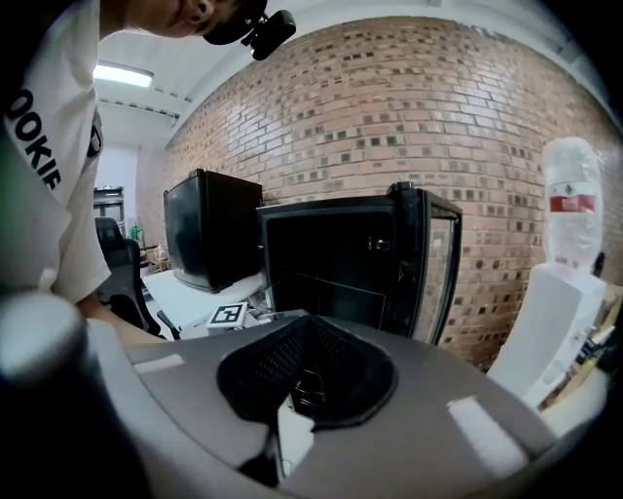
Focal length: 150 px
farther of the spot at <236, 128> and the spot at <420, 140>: The spot at <236, 128>.
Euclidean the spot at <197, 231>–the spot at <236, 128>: 84.8 centimetres.
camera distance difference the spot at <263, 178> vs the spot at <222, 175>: 27.2 centimetres.
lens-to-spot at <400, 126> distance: 46.3 centimetres.
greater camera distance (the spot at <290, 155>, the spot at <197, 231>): The spot at <290, 155>.
